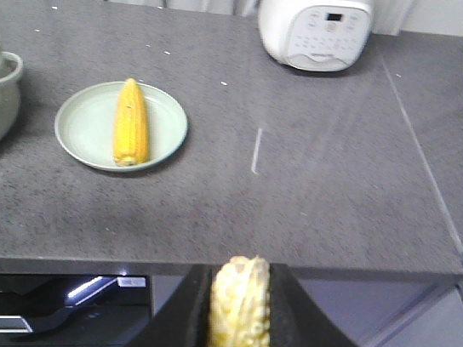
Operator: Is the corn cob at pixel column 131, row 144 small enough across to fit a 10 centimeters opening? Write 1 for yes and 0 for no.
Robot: 1
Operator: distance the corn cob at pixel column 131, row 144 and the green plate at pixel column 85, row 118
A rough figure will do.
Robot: 11 centimeters
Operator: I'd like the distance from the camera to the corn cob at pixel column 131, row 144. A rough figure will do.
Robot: 62 centimeters
